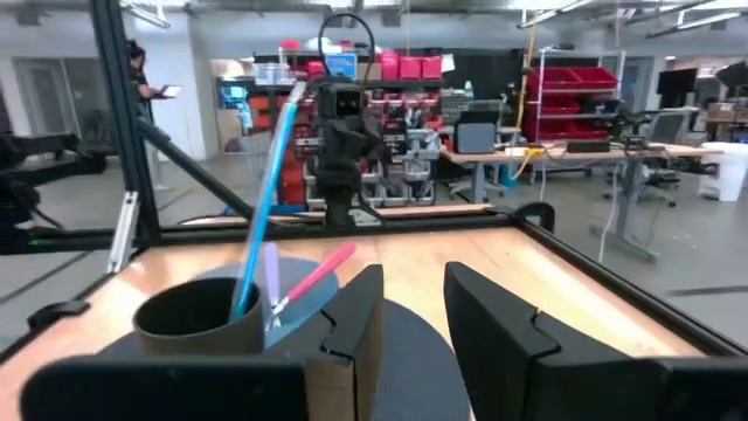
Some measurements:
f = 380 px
From the end effector fingertips to the pink-handled utensil at (x=316, y=278) it is 32.9 centimeters.
